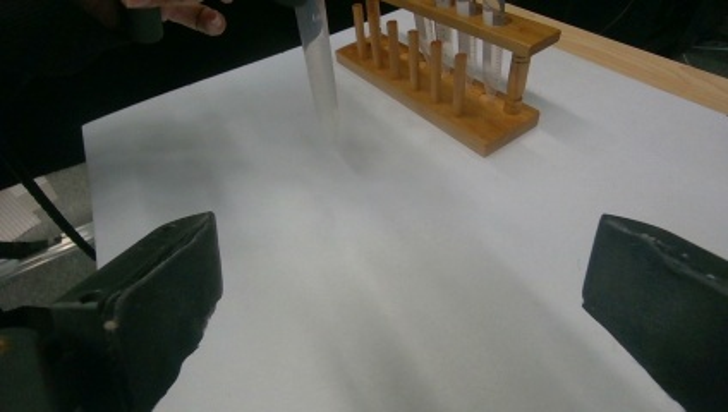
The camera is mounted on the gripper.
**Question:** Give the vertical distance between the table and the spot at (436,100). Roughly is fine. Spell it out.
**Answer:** Nineteen millimetres

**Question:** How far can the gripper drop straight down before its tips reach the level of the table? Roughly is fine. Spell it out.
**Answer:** One hundred twenty-eight millimetres

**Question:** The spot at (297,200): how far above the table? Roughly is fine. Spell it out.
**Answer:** Zero millimetres

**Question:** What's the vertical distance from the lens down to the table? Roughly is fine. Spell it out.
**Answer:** Two hundred sixteen millimetres

